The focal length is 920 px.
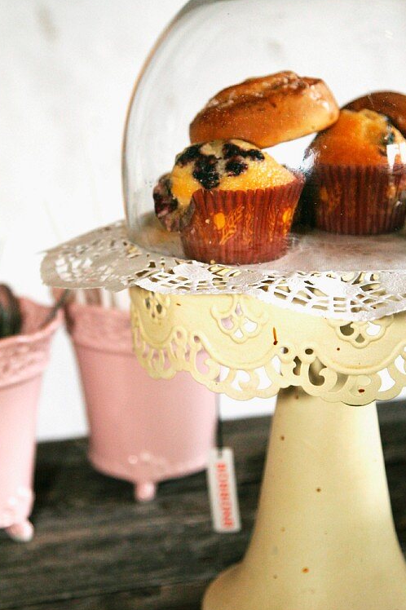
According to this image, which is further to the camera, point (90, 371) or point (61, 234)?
point (61, 234)

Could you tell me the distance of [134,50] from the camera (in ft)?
5.09

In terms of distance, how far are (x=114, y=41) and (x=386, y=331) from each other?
3.49 ft

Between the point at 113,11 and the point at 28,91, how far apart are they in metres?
0.20

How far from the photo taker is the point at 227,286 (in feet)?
2.02

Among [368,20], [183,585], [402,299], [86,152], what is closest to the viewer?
[402,299]

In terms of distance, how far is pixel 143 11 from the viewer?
153 cm

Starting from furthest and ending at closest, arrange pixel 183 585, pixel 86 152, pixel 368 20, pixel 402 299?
pixel 86 152 → pixel 183 585 → pixel 368 20 → pixel 402 299

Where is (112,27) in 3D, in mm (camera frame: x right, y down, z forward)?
(-153, -468, 1529)

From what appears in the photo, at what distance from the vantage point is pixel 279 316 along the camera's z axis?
626 mm

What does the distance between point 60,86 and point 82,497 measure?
0.81 meters

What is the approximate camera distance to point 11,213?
1596 mm

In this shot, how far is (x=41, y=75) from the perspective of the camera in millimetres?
1533

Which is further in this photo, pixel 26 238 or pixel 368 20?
pixel 26 238

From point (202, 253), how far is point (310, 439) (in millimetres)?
186

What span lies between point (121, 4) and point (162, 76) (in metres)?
0.83

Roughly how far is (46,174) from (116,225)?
773 mm

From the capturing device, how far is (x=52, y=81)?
1.54 m

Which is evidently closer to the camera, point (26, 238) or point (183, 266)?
point (183, 266)

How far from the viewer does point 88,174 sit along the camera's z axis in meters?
1.60

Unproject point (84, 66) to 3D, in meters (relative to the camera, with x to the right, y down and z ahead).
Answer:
(-0.20, -0.40, 1.54)

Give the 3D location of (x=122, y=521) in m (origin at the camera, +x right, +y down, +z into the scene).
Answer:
(-0.08, 0.22, 0.94)

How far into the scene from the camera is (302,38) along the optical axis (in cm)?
72
